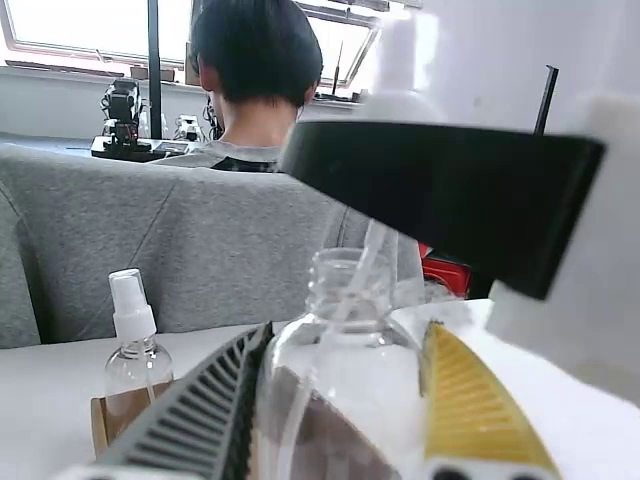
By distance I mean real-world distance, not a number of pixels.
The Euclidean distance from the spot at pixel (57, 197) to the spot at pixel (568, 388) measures 0.55m.
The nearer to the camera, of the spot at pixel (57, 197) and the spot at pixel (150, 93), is the spot at pixel (57, 197).
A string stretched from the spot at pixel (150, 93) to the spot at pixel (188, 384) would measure 1.41m.
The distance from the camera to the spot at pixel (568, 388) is 0.47m.
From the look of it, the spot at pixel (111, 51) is 1.89m from the camera.
